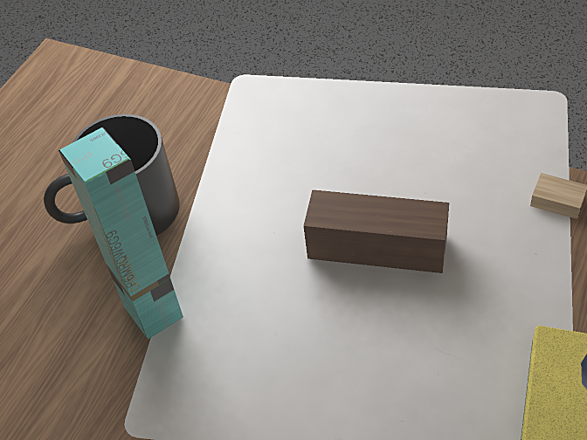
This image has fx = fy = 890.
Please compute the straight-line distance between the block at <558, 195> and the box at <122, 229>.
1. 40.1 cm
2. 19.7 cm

1.

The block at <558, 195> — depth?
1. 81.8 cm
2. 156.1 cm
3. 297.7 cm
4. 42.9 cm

1.

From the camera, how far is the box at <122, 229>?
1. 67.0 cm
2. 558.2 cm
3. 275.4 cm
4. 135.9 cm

1.

